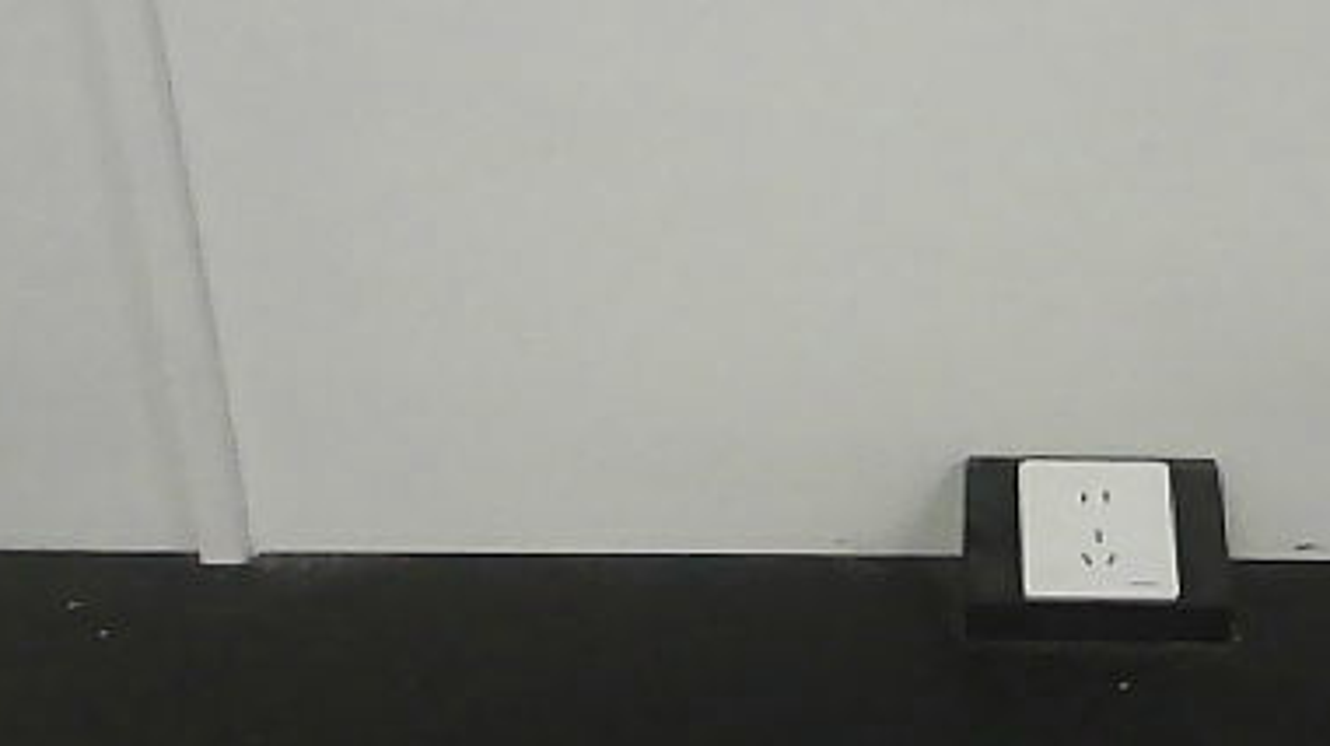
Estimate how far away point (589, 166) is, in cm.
92.7
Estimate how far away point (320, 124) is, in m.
0.93
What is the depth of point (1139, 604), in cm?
93.7
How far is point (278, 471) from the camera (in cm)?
101.7
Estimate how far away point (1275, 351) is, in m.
0.97
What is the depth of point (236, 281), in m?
0.97
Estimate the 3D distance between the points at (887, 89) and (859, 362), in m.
0.16
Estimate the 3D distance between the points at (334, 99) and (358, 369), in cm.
15.6
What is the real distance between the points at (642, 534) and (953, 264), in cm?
25.1
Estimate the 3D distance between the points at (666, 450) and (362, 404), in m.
0.18
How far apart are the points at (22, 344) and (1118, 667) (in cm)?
64.7
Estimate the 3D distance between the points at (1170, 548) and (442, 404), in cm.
42.1
